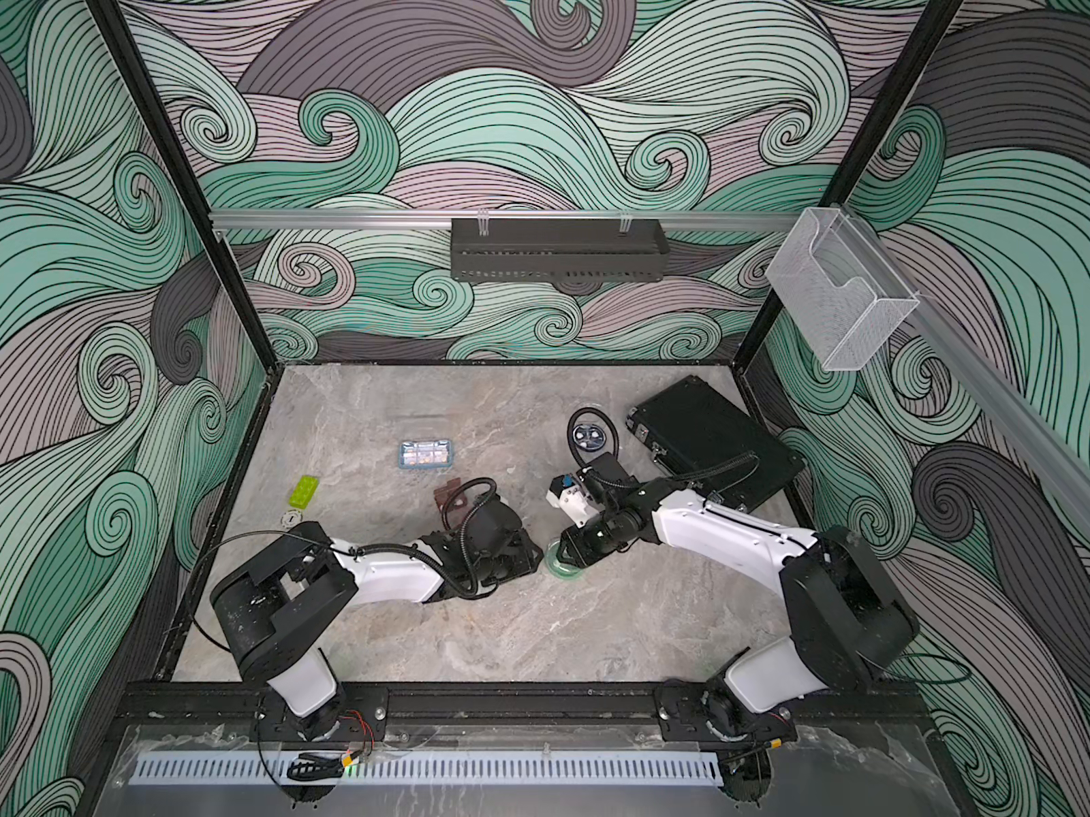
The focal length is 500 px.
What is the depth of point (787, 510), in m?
0.979
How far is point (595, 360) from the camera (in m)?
1.268
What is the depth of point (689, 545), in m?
0.597
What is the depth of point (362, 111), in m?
0.841
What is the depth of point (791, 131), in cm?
86.2
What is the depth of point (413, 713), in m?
0.762
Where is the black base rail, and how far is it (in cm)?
(136, 705), 76.7 cm
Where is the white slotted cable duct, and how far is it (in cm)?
(653, 768), 71.0 cm
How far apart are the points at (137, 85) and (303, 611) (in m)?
0.859
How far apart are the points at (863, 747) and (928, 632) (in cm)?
20.3
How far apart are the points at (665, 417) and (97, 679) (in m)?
1.082
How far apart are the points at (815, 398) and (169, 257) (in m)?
1.279
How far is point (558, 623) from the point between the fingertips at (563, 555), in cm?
11.1
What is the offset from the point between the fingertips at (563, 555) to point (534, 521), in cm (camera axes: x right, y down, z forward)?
-4.0, -3.5, 10.6
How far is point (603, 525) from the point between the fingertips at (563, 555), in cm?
14.5
